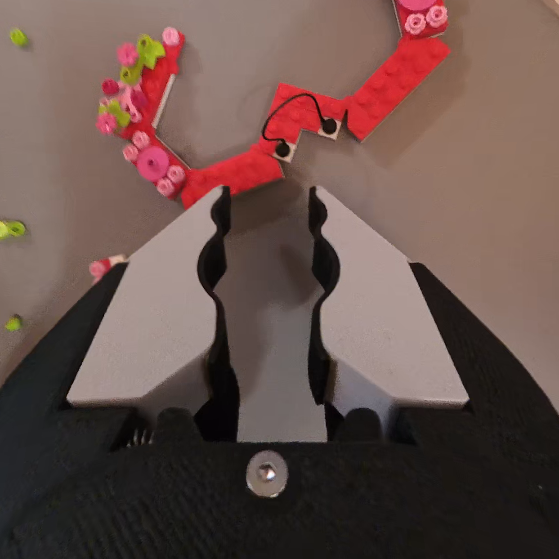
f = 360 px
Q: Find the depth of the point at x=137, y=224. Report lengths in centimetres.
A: Approx. 18.5 centimetres
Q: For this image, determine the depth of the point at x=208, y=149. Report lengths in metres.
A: Approx. 0.169 metres
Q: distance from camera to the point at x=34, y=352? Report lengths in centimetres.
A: Approx. 7.4 centimetres
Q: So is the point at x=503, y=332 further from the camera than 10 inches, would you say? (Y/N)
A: N
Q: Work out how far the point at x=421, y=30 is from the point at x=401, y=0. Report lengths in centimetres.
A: Approx. 1.4 centimetres
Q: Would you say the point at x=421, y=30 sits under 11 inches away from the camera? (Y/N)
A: Y
